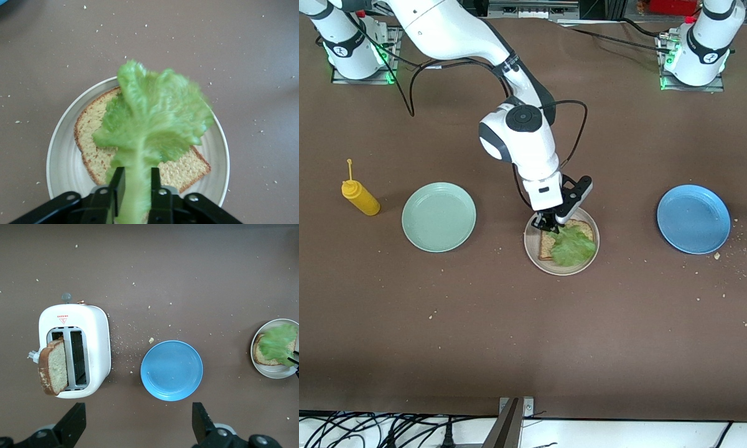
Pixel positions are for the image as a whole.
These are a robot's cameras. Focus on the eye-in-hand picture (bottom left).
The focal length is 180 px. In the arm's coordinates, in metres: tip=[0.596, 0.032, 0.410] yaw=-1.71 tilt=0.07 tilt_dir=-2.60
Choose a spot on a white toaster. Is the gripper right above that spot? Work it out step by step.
White toaster: pixel (95, 332)
Spot straight below the gripper: (142, 339)
Offset right in the picture ≈ -0.107 m
Offset up in the picture ≈ 0.043 m
Picture right, in the arm's axes = (cos(yaw), sin(yaw)) = (cos(-1.71), sin(-1.71)) = (-0.139, -0.990)
Picture up, in the arm's axes = (-sin(yaw), cos(yaw)) = (0.990, -0.139)
Move = offset right × picture right + offset up × picture up = -0.107 × (-0.139, -0.990) + 0.043 × (0.990, -0.139) = (0.057, 0.100) m
Goal = tip + move = (0.596, 0.032) + (0.057, 0.100) = (0.653, 0.132) m
Length of the move = √(0.057² + 0.100²) = 0.115 m
Lined up (within 0.02 m)? 0.115 ≥ 0.02, so no
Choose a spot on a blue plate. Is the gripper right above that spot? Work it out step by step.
Blue plate: pixel (172, 370)
Spot straight below the gripper: (142, 339)
Offset right in the picture ≈ 0.093 m
Offset up in the picture ≈ -0.102 m
Picture right, in the arm's axes = (cos(yaw), sin(yaw)) = (cos(-1.71), sin(-1.71)) = (-0.139, -0.990)
Picture up, in the arm's axes = (-sin(yaw), cos(yaw)) = (0.990, -0.139)
Move = offset right × picture right + offset up × picture up = 0.093 × (-0.139, -0.990) + (-0.102) × (0.990, -0.139) = (-0.114, -0.078) m
Goal = tip + move = (0.596, 0.032) + (-0.114, -0.078) = (0.482, -0.046) m
Length of the move = √((-0.114)² + (-0.078)²) = 0.138 m
Lined up (within 0.02 m)? 0.138 ≥ 0.02, so no
